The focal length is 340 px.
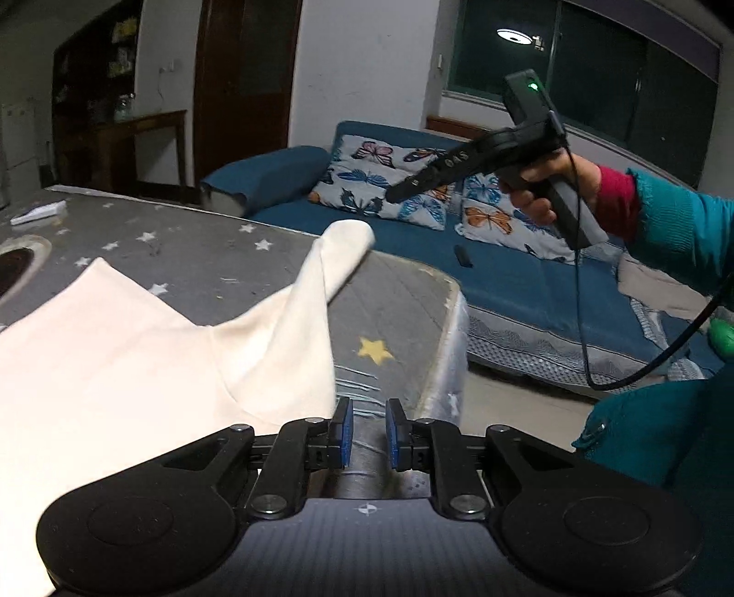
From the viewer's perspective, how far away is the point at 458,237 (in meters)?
1.349

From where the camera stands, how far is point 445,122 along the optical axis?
66.15 inches

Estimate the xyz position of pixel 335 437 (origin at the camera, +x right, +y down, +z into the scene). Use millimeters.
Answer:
(-11, 36, 102)

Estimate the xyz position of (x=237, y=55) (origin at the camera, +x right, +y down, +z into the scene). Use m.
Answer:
(-0.953, -1.929, 1.758)

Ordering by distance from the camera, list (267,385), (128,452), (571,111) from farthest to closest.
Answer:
1. (571,111)
2. (267,385)
3. (128,452)

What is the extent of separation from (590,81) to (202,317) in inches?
103.07

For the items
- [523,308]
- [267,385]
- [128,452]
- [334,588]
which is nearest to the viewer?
[334,588]

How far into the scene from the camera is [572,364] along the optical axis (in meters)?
1.022

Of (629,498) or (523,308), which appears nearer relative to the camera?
(629,498)

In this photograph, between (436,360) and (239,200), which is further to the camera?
(239,200)

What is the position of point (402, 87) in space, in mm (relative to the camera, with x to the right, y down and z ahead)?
(171, -1242, 1478)

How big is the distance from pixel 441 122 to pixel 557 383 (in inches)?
59.35

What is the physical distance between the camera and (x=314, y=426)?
103 millimetres

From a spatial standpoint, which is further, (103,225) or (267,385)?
(103,225)

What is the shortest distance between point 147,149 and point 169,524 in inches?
127.19

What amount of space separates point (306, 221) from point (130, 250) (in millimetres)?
961

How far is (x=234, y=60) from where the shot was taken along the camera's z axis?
1806 millimetres

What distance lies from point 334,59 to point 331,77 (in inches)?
4.72

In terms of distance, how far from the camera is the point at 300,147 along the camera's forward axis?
150.1 cm

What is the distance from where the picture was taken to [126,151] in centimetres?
223.5

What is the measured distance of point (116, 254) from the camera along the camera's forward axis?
320 mm

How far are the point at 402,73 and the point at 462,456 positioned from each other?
1.914 metres

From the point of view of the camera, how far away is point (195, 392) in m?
0.178
